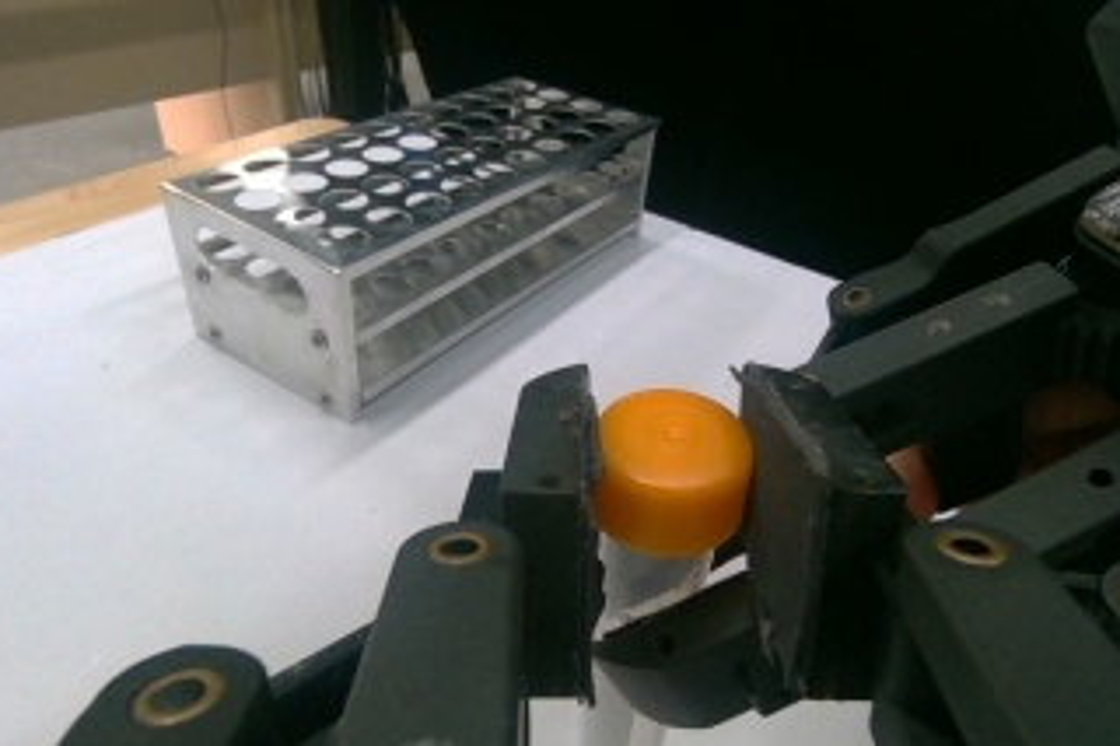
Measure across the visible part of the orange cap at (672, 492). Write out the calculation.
True span ≈ 2.4 cm
Opposite edges: (669, 556), (678, 391)
Apparent span = √((678 - 669)² + (556 - 391)²) = 165 px
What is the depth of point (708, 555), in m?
0.12
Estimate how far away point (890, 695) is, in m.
0.07
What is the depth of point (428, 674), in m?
0.06
